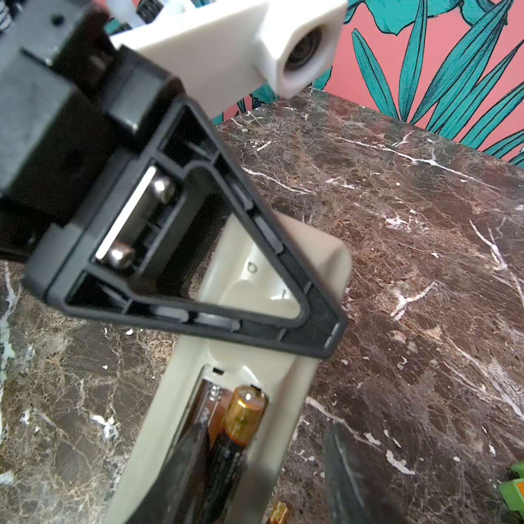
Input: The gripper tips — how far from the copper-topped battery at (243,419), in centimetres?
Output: 1.2
